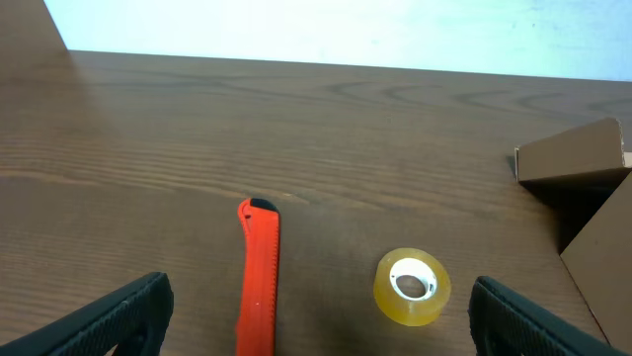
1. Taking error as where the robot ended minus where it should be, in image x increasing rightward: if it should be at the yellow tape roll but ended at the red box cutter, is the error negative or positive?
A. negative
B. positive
A. negative
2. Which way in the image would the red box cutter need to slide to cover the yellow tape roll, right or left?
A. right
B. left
A. right
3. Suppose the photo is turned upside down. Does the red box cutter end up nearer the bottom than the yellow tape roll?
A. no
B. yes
B. yes
